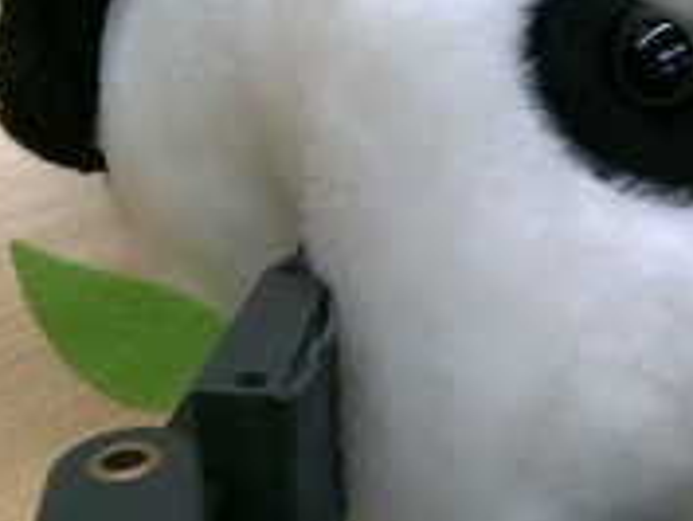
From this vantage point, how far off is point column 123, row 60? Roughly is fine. approx. 0.13 m
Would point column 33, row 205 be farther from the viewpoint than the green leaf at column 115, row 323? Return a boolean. true
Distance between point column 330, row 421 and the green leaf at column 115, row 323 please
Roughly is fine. approx. 0.06 m
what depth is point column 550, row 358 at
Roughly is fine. approx. 0.09 m
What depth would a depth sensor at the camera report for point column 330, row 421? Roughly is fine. approx. 0.08 m
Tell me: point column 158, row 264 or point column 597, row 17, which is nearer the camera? point column 597, row 17
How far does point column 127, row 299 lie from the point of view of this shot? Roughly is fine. approx. 0.14 m
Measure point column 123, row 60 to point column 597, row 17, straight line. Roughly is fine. approx. 0.07 m
